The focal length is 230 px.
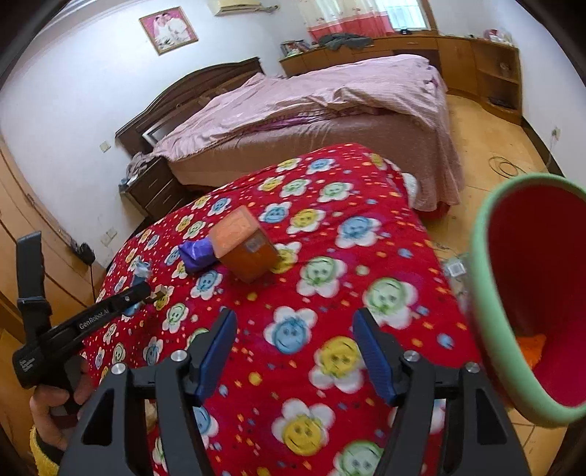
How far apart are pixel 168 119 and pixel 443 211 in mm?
2292

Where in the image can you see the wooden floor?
(509, 164)

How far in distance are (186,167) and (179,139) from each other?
1.251ft

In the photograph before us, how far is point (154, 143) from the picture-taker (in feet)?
5.125

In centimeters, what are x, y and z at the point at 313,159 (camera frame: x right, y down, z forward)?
(2.8, -14.0, 31.2)

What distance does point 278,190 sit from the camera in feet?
0.953

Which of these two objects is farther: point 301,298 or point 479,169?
point 479,169

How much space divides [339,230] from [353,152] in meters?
0.157

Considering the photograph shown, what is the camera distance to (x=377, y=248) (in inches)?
6.78

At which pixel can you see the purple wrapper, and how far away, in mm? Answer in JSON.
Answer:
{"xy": [197, 252], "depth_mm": 233}

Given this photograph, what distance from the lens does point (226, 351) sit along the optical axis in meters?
0.094

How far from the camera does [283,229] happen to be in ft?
0.771

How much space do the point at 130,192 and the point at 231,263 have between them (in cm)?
176.8

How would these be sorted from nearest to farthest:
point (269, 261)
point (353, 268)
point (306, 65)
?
point (353, 268) → point (269, 261) → point (306, 65)

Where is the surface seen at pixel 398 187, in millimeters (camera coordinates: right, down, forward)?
(176, -113, 339)

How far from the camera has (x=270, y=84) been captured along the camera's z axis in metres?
1.925

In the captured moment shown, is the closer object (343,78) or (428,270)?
(428,270)

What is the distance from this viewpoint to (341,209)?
21.9cm

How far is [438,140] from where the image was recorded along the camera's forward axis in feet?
1.732

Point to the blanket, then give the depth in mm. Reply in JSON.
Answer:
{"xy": [329, 293], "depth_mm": 167}
